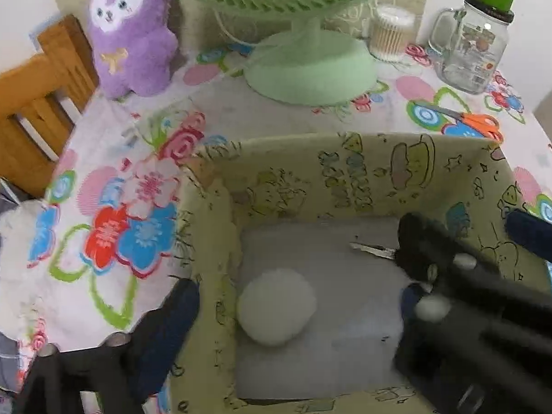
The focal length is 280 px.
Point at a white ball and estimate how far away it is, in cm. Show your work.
Position in the image: (276, 306)
Edge pixels: (255, 277), (297, 336)
Apparent size = √((297 - 255)² + (336 - 277)²) = 72 px
Real size ≈ 4.8 cm
Depth = focal length × real size / apparent size = 280 × 4.8 / 72 = 18.7 cm
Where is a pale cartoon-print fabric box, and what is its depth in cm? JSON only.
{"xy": [340, 178], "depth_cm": 17.2}
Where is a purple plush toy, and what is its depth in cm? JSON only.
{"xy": [130, 23], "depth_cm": 24.2}
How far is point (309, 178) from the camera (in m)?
0.169
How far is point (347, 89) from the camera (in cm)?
30.5
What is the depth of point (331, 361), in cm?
17.2
